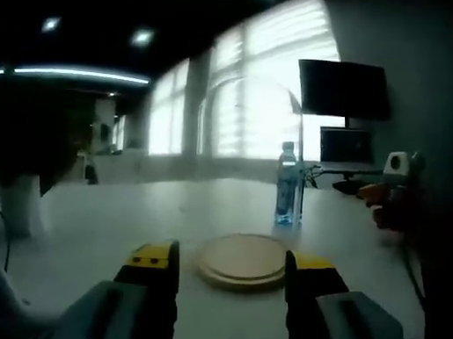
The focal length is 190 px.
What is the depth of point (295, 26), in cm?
150.2
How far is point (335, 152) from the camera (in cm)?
106.0
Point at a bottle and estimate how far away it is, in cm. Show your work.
Location: (288, 169)
Edges: (277, 183), (299, 183)
Apparent span = 299 - 277 = 22 px
Real span ≈ 5.7 cm
Distance from the camera = focal length × real span / apparent span = 190 × 5.7 / 22 = 49.2 cm
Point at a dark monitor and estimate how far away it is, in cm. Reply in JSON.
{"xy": [339, 89], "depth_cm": 96.4}
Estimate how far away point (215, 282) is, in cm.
21.2
